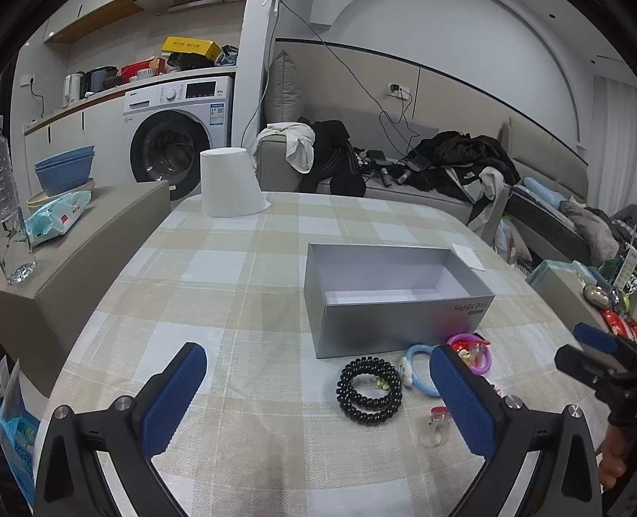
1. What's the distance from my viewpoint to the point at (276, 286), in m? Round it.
From the viewpoint of this photo, the point at (276, 286) is 0.30 m away.
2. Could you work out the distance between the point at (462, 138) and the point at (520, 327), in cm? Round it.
Measured in 3D, the distance from the point at (462, 138) to the point at (520, 327) is 137 cm.
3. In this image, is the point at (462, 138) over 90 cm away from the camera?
yes
